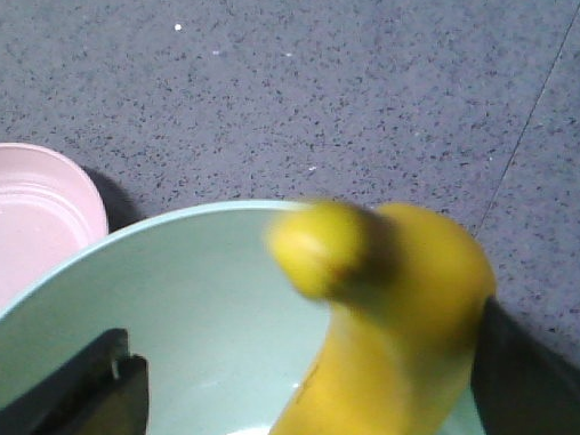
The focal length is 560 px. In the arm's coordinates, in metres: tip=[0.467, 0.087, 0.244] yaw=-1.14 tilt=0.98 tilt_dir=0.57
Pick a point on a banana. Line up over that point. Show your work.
Banana: at (405, 281)
Going straight down, the gripper lands at: (336, 412)
Offset right in the image ≈ 0.022 m
Offset up in the image ≈ 0.013 m
Image right, in the arm's axes = (cos(yaw), sin(yaw)) = (cos(-1.14), sin(-1.14)) = (0.418, -0.909)
Image up, in the arm's axes = (-sin(yaw), cos(yaw)) = (0.909, 0.418)
Move = offset right × image right + offset up × image up = 0.022 × (0.418, -0.909) + 0.013 × (0.909, 0.418) = (0.021, -0.015) m
Target = tip + move = (0.467, 0.087) + (0.021, -0.015) = (0.488, 0.072) m
Distance to move = √(0.021² + (-0.015)²) = 0.026 m
Lined up to begin with (within 0.02 m)? 0.026 ≥ 0.02, so no
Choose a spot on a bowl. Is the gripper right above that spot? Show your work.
Bowl: at (187, 279)
Going straight down, the gripper lands at: (336, 412)
Offset right in the image ≈ -0.057 m
Offset up in the image ≈ 0.059 m
Image right, in the arm's axes = (cos(yaw), sin(yaw)) = (cos(-1.14), sin(-1.14)) = (0.418, -0.909)
Image up, in the arm's axes = (-sin(yaw), cos(yaw)) = (0.909, 0.418)
Move = offset right × image right + offset up × image up = -0.057 × (0.418, -0.909) + 0.059 × (0.909, 0.418) = (0.030, 0.076) m
Target = tip + move = (0.467, 0.087) + (0.030, 0.076) = (0.497, 0.163) m
Distance to move = √(0.030² + 0.076²) = 0.082 m
Lined up (within 0.02 m)? 0.082 ≥ 0.02, so no
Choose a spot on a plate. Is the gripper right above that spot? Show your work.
Plate: at (15, 207)
Going straight down, the gripper lands at: (336, 412)
Offset right in the image ≈ -0.200 m
Offset up in the image ≈ 0.156 m
Image right, in the arm's axes = (cos(yaw), sin(yaw)) = (cos(-1.14), sin(-1.14)) = (0.418, -0.909)
Image up, in the arm's axes = (-sin(yaw), cos(yaw)) = (0.909, 0.418)
Move = offset right × image right + offset up × image up = -0.200 × (0.418, -0.909) + 0.156 × (0.909, 0.418) = (0.058, 0.247) m
Target = tip + move = (0.467, 0.087) + (0.058, 0.247) = (0.525, 0.334) m
Distance to move = √(0.058² + 0.247²) = 0.254 m
Lined up (within 0.02 m)? 0.254 ≥ 0.02, so no
